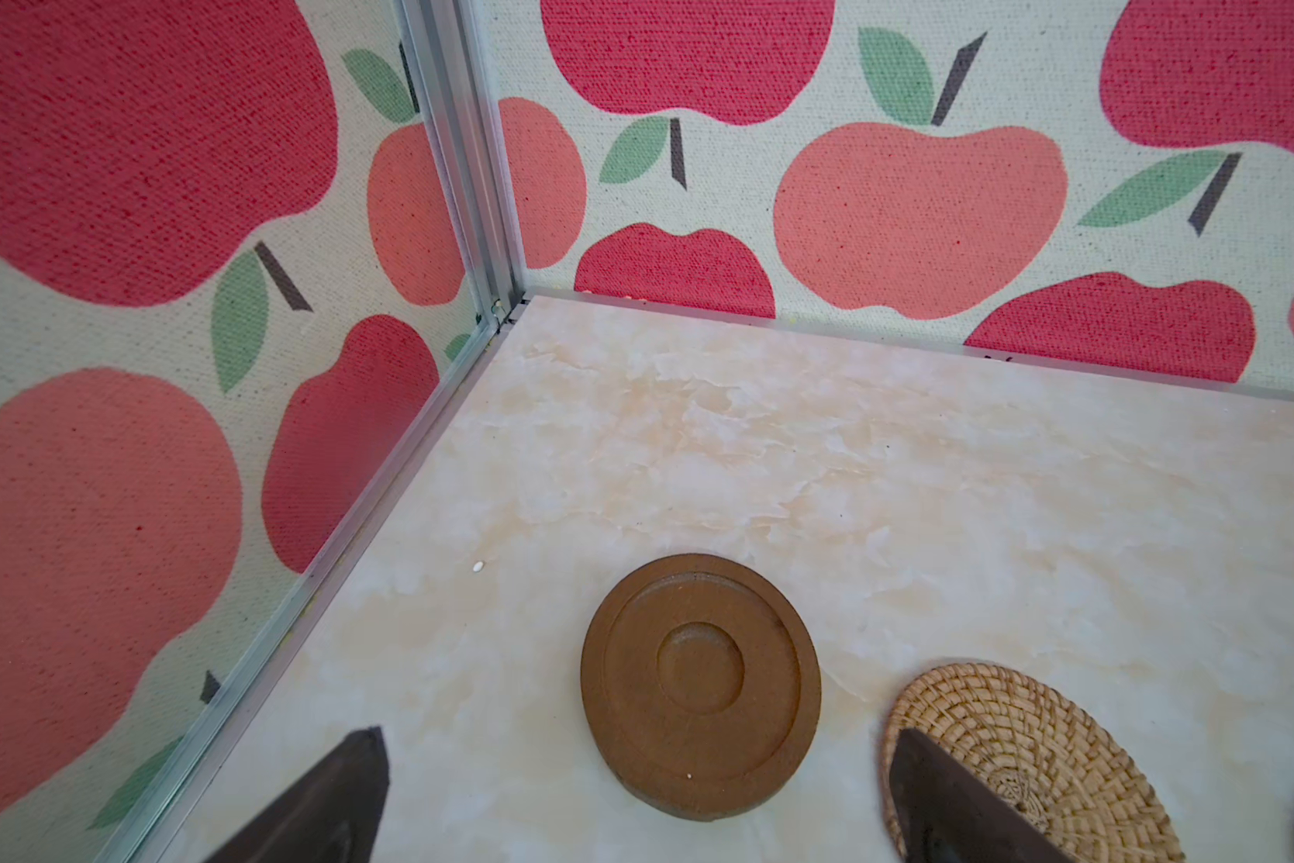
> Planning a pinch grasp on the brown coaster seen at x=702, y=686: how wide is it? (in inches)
Looks like 4.2in.
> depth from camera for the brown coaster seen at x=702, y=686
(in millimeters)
The depth is 239mm.
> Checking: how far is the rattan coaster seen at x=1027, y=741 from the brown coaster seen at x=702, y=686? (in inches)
Roughly 5.4in in a straight line.
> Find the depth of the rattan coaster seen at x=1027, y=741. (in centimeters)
It's 22.0cm away.
